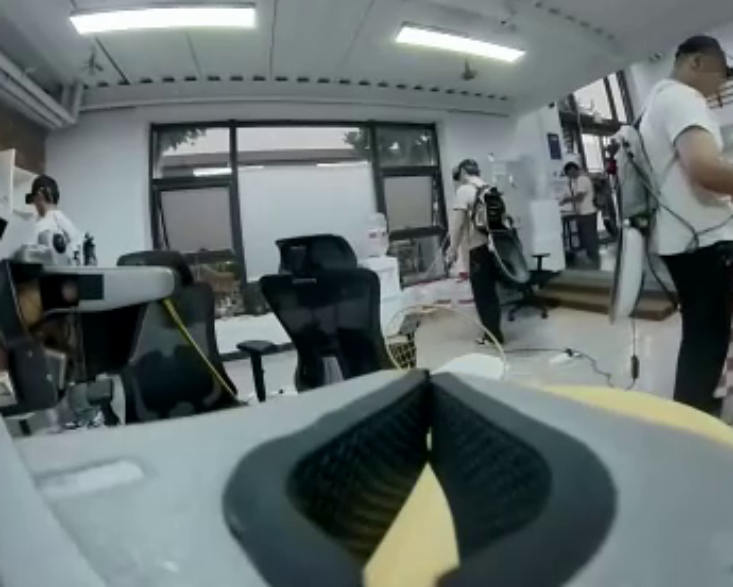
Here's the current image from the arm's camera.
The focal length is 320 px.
| the spot at (555, 24) distance to camera | 1.89 m |
| the spot at (370, 300) vs the spot at (472, 334) farther | the spot at (472, 334) |
| the spot at (629, 222) camera distance | 0.96 m |
| measured depth of the spot at (559, 86) | 3.12 m |
| which farther the spot at (668, 356) or the spot at (391, 30) | the spot at (391, 30) |
